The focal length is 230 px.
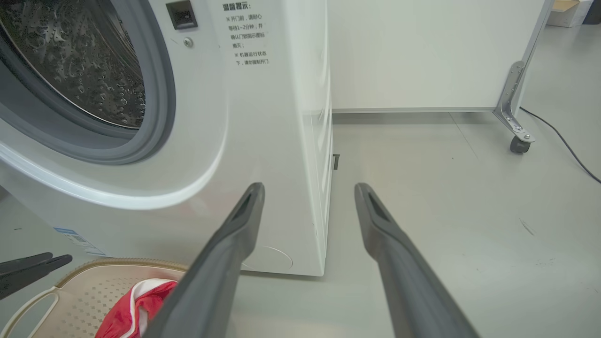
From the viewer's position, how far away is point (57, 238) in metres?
0.641

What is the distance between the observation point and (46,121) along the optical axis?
0.321 metres

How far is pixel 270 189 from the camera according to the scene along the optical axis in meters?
0.304

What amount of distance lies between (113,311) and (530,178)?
991 millimetres

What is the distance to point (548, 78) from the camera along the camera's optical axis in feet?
3.501

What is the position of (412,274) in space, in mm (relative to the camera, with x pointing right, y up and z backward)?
(32, -25, -66)

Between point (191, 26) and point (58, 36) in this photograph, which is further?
point (58, 36)

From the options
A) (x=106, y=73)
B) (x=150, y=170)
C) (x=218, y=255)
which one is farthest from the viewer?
(x=106, y=73)

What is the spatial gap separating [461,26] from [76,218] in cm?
104.6

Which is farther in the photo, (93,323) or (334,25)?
(334,25)

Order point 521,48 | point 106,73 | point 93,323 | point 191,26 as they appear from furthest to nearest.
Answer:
point 521,48
point 106,73
point 93,323
point 191,26

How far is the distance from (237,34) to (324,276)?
45.1 cm

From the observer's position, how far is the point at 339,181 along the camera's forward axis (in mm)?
703

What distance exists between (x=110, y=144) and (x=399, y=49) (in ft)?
2.560

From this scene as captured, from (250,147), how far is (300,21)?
5.21 inches

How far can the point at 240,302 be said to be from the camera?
0.469m

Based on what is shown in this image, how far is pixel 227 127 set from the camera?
246mm

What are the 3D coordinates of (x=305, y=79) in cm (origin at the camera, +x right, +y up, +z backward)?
(0.5, 11.7, -24.6)

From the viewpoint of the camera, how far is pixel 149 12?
197 millimetres

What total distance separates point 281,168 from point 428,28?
0.694m

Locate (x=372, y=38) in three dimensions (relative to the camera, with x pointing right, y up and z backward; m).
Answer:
(0.219, 0.456, -0.688)

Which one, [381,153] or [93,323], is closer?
[93,323]

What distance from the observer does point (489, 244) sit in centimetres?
48.9
